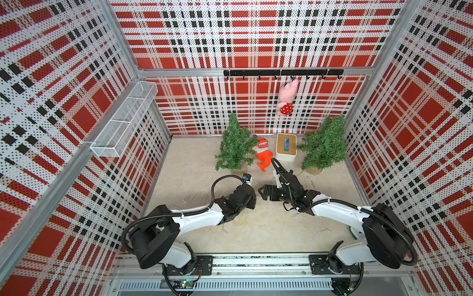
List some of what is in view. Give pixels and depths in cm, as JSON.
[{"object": "white wooden tissue box", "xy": [286, 150], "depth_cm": 108.9}]
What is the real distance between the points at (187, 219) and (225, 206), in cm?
17.9
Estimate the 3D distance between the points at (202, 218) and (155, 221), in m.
0.126
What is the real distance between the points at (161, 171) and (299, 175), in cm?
80.7
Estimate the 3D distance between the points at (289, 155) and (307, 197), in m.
0.450
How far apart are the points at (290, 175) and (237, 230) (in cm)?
38.1
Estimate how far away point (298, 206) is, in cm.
63.8
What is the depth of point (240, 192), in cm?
64.5
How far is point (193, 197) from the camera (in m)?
0.955
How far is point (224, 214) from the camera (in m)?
0.594
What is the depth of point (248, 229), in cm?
83.7
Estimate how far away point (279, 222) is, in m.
0.871
